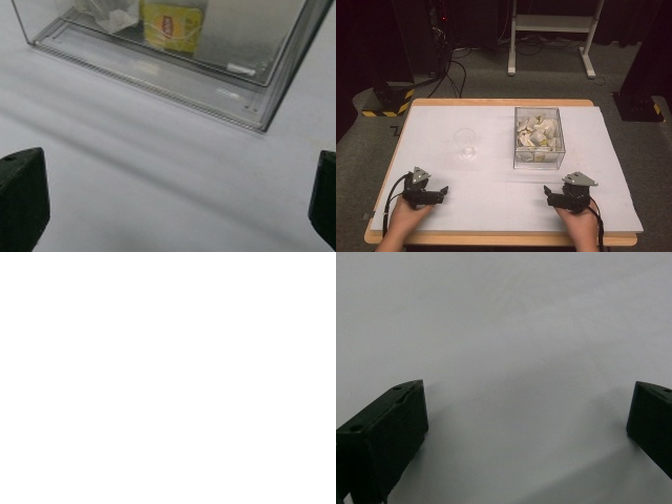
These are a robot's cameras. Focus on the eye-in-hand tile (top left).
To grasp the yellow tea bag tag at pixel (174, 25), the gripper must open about 1.2 inches.
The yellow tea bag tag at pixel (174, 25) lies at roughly 6.6 inches from the camera.
